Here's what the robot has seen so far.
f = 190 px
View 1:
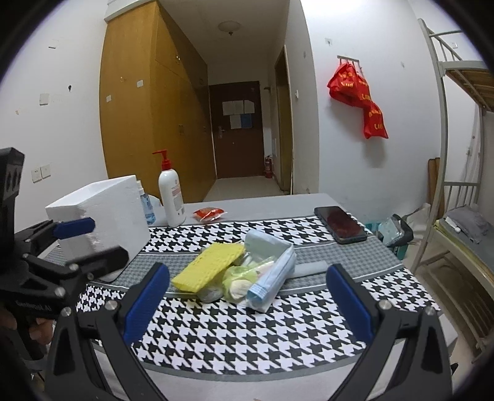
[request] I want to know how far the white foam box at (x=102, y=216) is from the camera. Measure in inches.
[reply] about 10.3in
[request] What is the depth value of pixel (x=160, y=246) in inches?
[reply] about 15.4in
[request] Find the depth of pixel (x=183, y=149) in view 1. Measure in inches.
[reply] about 79.5in
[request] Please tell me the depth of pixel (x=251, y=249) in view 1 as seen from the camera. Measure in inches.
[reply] about 12.3in
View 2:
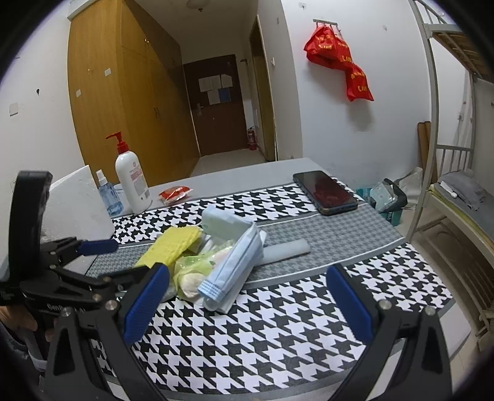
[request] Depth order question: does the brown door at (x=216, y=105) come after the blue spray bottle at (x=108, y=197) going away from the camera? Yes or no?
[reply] yes
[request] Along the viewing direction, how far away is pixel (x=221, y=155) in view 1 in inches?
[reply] about 151.4in
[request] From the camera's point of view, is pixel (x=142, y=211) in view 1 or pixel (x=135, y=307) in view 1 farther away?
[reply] pixel (x=142, y=211) in view 1
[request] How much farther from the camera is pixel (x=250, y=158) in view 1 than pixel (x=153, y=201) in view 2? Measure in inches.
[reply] 134.8in
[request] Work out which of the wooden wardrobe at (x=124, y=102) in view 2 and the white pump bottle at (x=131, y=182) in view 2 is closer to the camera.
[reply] the white pump bottle
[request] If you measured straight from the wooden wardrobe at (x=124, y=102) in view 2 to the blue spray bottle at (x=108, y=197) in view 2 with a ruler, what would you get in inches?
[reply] about 47.0in
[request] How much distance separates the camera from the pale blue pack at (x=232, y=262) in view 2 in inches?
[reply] about 7.0in
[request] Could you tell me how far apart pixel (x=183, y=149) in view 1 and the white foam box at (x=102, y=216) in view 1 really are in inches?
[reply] about 77.0in
